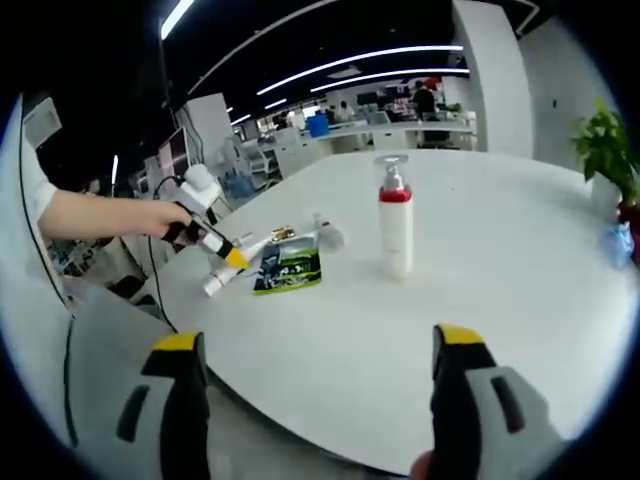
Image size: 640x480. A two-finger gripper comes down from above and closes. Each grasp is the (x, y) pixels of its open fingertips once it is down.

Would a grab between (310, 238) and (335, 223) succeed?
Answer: Yes

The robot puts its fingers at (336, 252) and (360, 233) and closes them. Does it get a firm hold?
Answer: No

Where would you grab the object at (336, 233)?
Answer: [[310, 238], [339, 226]]

